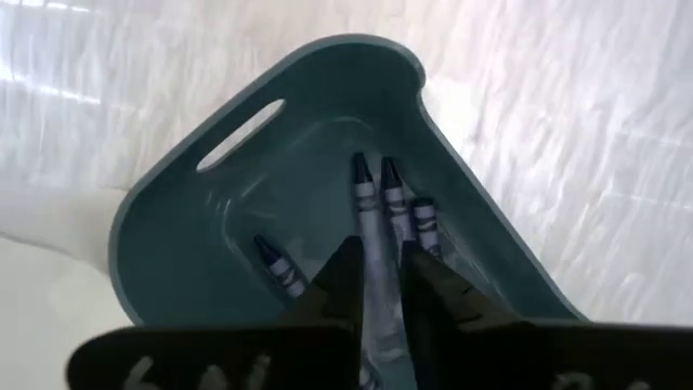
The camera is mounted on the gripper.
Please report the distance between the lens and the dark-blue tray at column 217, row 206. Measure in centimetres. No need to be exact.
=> 14 centimetres
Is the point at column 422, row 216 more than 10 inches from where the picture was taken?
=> no
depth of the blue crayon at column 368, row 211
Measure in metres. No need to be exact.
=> 0.15 metres
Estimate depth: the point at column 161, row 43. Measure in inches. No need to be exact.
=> 6 inches
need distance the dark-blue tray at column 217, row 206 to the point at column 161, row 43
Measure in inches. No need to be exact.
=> 3 inches
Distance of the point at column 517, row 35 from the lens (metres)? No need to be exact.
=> 0.15 metres
